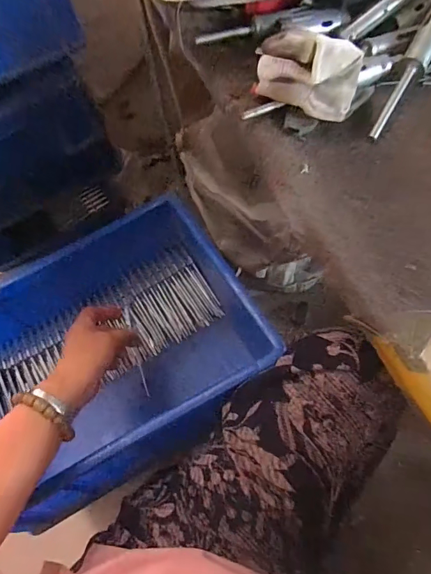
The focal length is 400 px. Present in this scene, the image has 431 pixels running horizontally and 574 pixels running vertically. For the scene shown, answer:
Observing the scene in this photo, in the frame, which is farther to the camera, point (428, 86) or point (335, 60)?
point (428, 86)

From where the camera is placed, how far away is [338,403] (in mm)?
362

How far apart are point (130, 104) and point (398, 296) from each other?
1.150 m

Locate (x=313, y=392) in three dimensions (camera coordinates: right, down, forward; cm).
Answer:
(9.3, 10.1, 37.2)

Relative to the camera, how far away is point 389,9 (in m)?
0.390

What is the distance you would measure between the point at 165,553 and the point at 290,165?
0.373m

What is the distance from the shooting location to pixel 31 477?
37.3 cm

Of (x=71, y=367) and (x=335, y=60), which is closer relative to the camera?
(x=335, y=60)

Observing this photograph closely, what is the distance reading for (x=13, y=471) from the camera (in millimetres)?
359

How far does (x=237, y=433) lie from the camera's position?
1.306 feet

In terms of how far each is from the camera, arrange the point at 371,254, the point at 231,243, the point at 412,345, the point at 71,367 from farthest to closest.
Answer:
the point at 231,243 → the point at 71,367 → the point at 371,254 → the point at 412,345

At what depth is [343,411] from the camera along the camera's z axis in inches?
14.19

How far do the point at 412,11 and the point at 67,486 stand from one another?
1.967 feet

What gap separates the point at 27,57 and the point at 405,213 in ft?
1.976

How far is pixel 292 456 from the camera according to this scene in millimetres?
361

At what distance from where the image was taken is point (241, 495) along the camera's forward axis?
368 mm

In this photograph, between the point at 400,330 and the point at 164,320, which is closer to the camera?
the point at 400,330

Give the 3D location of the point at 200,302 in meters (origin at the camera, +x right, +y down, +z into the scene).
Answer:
(-0.023, 0.027, 0.630)

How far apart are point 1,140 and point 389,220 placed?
0.644 m

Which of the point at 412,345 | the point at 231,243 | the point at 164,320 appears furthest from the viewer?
the point at 231,243

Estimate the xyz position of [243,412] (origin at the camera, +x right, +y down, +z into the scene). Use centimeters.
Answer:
(3.0, 13.4, 41.6)

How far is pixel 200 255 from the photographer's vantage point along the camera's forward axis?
628 millimetres

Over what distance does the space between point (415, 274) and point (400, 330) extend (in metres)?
0.051
